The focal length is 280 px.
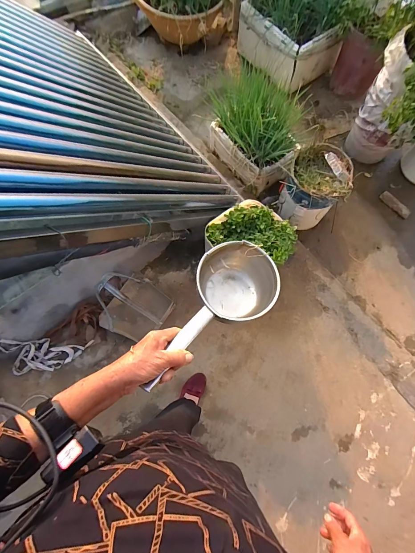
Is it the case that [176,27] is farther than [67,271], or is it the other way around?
[176,27]

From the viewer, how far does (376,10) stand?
4.738ft

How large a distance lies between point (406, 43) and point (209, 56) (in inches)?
49.71

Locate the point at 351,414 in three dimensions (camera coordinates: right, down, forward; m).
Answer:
(0.609, 0.584, 1.167)

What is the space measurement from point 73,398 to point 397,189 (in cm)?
188.1

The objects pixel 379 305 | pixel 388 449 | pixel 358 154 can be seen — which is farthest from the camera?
pixel 358 154

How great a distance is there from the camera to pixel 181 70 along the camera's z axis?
1.88 m

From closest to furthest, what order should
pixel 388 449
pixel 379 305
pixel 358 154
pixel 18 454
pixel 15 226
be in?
pixel 18 454 < pixel 15 226 < pixel 388 449 < pixel 379 305 < pixel 358 154

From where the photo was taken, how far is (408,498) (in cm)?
107.2

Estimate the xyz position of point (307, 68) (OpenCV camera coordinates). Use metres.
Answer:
(0.602, -1.258, 1.669)

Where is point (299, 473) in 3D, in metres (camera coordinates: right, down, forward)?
(0.368, 0.785, 1.100)

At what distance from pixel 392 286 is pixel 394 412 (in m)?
0.61

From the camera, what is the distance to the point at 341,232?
151.5 centimetres

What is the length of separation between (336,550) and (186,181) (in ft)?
3.99

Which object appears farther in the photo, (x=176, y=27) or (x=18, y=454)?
(x=176, y=27)

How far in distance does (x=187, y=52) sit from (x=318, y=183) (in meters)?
1.46

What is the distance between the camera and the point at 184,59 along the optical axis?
190.9 centimetres

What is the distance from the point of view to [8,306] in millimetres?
1156

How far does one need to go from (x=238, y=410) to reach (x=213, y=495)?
986 mm

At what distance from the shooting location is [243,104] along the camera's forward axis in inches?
50.80

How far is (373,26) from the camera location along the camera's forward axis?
4.721ft

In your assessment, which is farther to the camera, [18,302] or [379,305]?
[379,305]

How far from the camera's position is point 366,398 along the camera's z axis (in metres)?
1.19
